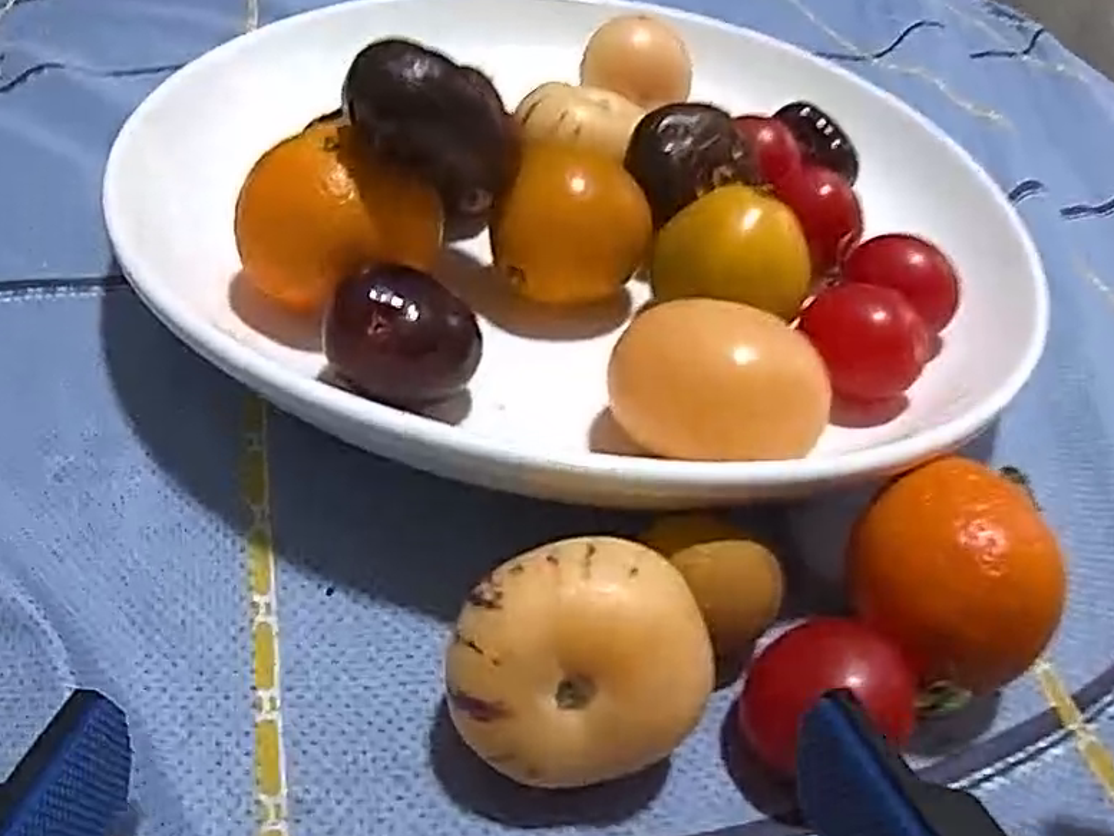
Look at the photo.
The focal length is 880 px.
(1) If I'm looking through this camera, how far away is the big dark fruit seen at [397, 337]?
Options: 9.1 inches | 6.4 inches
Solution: 6.4 inches
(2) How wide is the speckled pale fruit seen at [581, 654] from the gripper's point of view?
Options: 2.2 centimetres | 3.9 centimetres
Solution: 3.9 centimetres
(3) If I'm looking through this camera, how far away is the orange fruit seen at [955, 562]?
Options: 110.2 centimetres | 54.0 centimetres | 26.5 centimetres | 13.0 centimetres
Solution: 13.0 centimetres
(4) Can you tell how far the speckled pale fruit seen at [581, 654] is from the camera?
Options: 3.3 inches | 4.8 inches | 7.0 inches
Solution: 4.8 inches
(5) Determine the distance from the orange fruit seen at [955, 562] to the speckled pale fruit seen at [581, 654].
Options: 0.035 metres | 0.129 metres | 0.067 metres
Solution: 0.067 metres
